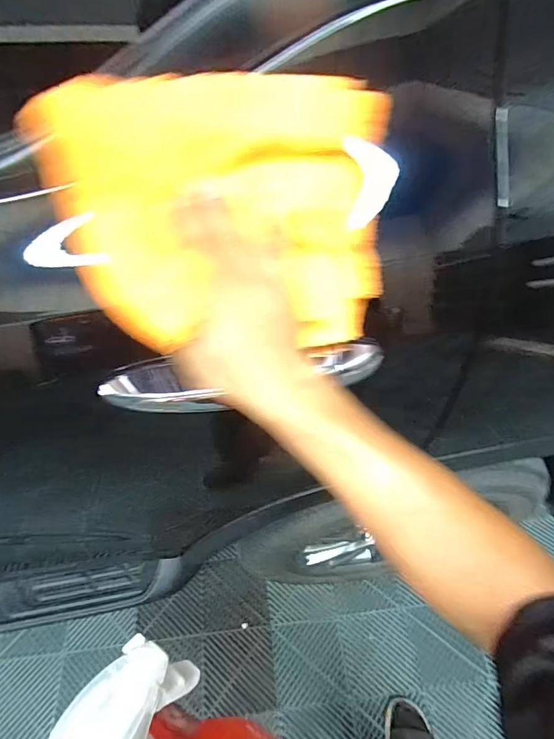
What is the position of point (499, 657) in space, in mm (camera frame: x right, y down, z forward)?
(138, 178, 260)

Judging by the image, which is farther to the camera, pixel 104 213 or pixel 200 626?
pixel 200 626

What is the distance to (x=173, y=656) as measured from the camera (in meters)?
1.154

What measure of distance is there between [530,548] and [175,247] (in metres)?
0.317

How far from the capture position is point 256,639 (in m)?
1.202

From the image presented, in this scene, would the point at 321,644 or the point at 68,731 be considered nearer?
the point at 68,731

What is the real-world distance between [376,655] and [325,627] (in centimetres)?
15.3

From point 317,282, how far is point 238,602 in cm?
121.2

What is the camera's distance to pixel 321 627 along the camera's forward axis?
121.5 centimetres

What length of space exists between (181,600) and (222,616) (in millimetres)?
130

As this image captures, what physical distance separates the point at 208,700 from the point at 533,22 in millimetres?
2175

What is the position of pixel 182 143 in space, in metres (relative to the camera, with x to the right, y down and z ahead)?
(-0.064, -0.153, 0.285)

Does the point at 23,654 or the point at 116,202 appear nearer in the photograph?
the point at 116,202

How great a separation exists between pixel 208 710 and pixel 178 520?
537 millimetres

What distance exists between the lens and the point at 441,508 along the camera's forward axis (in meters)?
0.285

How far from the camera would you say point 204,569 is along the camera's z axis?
4.209 feet

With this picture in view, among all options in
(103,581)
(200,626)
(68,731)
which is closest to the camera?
(68,731)

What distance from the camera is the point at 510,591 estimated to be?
261 millimetres

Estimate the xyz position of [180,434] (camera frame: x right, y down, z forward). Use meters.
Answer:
(-0.358, 0.243, 1.570)

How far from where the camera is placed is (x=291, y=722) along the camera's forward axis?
3.596ft

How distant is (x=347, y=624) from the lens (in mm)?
1211

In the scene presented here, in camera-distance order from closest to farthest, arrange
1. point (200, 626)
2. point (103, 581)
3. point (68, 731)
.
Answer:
point (68, 731) → point (103, 581) → point (200, 626)

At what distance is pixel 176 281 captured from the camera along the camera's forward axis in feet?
0.911
